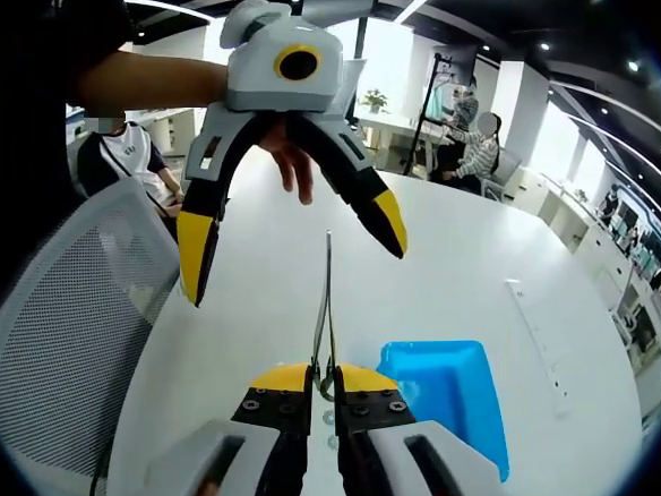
**Where along the depth axis is point (378,160), counting from the camera, in m? A rough figure will do.**
Roughly 2.8 m from the viewpoint.

**camera to point (482,181) distance pls
Report lengths in m. A rough figure will do.**
Approximately 1.8 m.

**is point (427,236) closer than 0.21 m to the camera
Write 1 for yes and 0 for no.**
0

